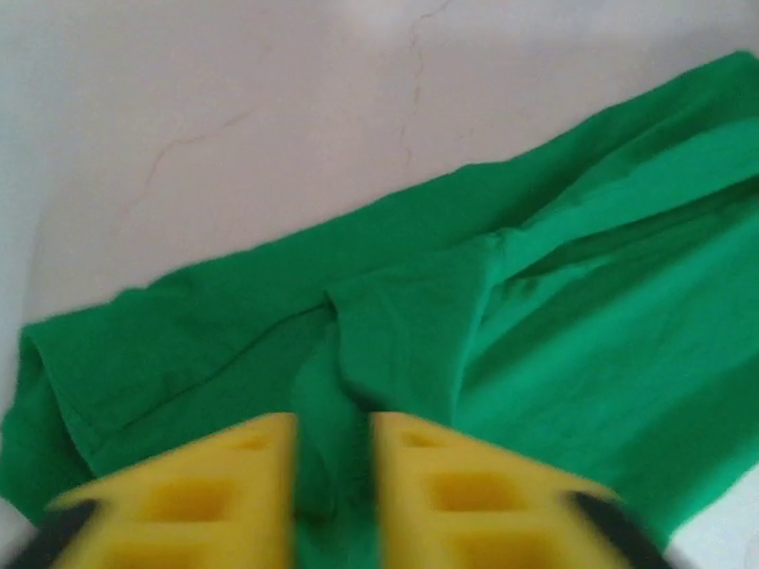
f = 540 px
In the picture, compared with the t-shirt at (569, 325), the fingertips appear lower.
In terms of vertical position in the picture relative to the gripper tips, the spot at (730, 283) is further up.
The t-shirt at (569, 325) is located 23.4 cm from the end effector's fingertips.
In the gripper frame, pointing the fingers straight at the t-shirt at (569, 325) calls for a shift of 12.9 cm right and 9.3 cm down.
